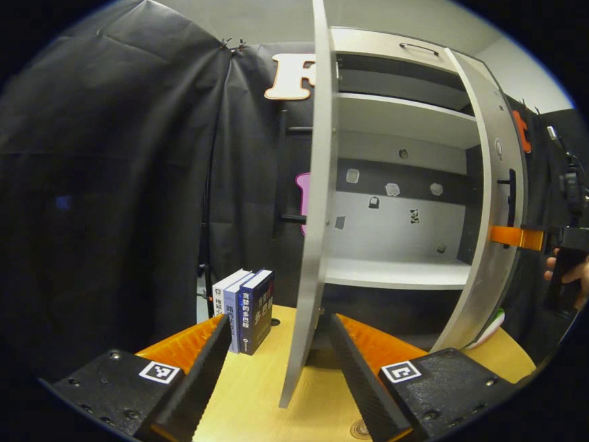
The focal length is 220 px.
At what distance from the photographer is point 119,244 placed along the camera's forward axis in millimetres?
449

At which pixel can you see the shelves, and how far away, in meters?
(397,273), 0.457 meters

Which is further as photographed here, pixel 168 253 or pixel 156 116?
pixel 168 253

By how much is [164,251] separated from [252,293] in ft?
1.214

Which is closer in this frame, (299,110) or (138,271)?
(138,271)

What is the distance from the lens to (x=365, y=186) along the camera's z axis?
0.643 meters

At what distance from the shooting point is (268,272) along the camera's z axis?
23.55 inches

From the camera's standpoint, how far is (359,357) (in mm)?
86

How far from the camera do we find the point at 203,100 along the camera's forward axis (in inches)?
24.12

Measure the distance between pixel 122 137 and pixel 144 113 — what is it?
102mm

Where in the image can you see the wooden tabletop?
(254, 404)

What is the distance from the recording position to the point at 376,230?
0.648m

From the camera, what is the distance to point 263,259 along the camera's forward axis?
0.804 metres

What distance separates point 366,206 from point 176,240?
0.631 m

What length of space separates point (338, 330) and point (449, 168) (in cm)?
73.3

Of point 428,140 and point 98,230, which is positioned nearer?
point 98,230

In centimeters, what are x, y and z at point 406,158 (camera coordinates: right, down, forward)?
(36.4, -22.8, 61.3)

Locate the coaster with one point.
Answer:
(364, 430)

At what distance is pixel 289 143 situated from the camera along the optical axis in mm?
724

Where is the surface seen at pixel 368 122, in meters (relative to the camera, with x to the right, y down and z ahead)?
(0.216, -0.319, 0.539)
